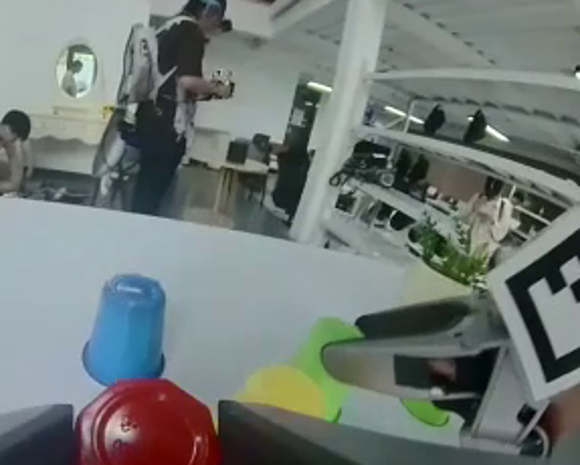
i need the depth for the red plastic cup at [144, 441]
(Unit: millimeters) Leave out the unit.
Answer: 70
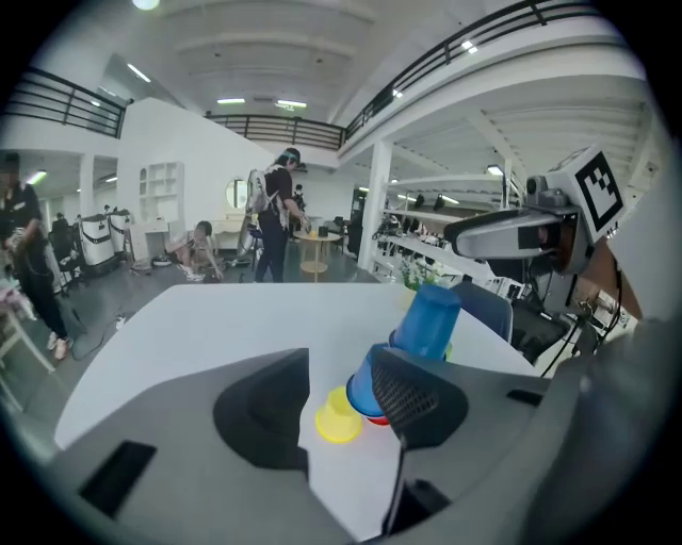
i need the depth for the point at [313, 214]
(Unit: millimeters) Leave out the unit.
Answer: 6147
